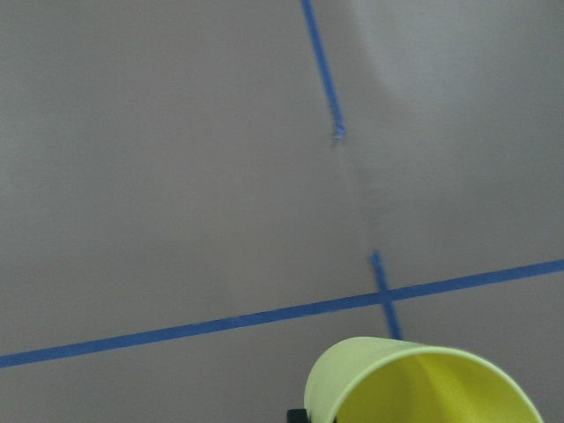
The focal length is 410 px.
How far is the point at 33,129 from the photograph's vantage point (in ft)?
1.289

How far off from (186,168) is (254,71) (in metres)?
0.122

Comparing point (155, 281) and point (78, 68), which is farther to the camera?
point (78, 68)

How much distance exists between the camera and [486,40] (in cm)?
42.5

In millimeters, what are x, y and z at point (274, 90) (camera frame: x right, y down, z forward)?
(-8, -123, 409)

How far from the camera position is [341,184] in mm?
382

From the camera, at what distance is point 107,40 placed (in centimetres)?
42.2

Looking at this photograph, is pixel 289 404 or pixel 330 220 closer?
pixel 289 404

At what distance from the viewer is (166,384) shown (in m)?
0.334

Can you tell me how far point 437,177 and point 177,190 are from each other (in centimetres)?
24.2

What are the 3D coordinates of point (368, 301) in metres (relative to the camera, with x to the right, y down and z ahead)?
(0.074, 0.076, 0.354)

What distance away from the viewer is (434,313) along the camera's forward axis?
351 millimetres

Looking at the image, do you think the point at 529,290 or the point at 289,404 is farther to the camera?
the point at 529,290

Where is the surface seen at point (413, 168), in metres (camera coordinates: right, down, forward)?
(0.124, -0.043, 0.386)

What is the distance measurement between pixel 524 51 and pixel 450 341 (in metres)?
0.307

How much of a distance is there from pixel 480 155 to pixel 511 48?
13.0cm

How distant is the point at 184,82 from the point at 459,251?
307mm

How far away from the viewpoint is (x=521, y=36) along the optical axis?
1.401 feet

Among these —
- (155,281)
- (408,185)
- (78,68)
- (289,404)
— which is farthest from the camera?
(78,68)

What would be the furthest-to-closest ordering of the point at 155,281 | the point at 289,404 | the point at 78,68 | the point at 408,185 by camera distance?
the point at 78,68
the point at 408,185
the point at 155,281
the point at 289,404

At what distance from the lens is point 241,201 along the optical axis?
14.83 inches

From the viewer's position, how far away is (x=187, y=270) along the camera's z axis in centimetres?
35.9

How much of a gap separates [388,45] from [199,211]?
25.7cm
